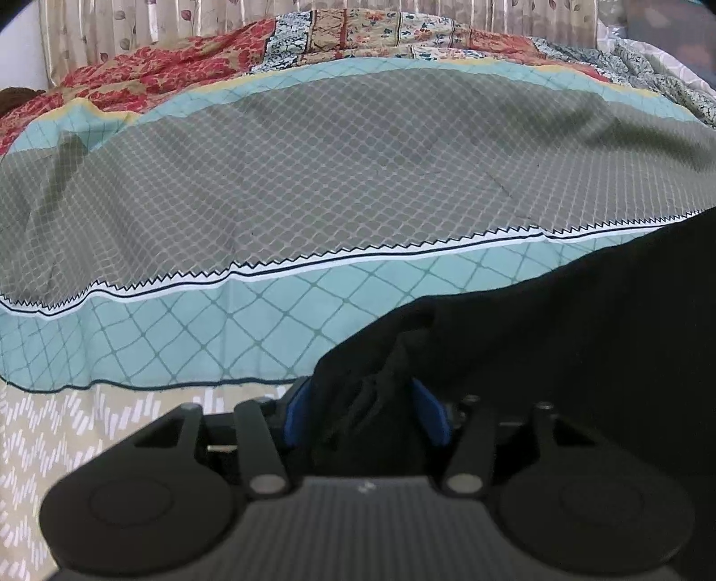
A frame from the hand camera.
Prompt: Where in the image do you see a red floral quilt, and how far from the camera (in cm)? If it isn't there, say "N/A".
Response: 148,76, 41 cm

Prompt: The spot at pixel 471,148 is less than 40 cm from camera, true? Yes or no?
Response: yes

Prompt: what depth is the checked bed cover @ 313,179 at
A rough figure will do. If it isn't there, say "N/A".
Response: roughly 25 cm

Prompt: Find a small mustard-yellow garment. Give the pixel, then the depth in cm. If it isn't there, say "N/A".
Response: N/A

